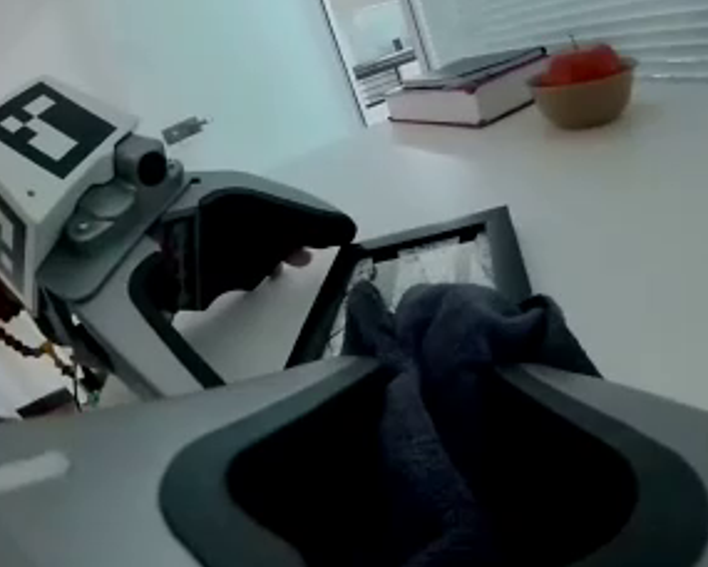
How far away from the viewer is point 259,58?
1.614 metres

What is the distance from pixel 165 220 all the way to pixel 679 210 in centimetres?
28.6

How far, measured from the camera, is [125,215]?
17.7 centimetres

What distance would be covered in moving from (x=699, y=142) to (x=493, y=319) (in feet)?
0.833

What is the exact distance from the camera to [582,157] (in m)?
0.247

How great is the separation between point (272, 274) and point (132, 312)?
137mm

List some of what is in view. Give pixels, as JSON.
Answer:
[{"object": "dark cloth", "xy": [426, 516]}]

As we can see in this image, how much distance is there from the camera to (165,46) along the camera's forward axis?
1.463 m

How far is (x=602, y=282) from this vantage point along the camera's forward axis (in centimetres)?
14.8

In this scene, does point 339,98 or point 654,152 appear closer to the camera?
point 654,152

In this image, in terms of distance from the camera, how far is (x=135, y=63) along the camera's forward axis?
1.449m

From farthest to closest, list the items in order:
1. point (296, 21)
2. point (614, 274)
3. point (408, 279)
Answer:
1. point (296, 21)
2. point (408, 279)
3. point (614, 274)

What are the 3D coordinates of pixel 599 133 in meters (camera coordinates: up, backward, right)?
(0.130, -0.272, 0.221)

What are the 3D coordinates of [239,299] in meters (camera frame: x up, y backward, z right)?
(-0.013, -0.280, -0.082)

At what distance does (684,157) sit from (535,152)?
0.422ft

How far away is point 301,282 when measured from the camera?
0.867 ft

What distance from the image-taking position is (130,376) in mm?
157

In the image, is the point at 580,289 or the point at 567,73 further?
the point at 567,73
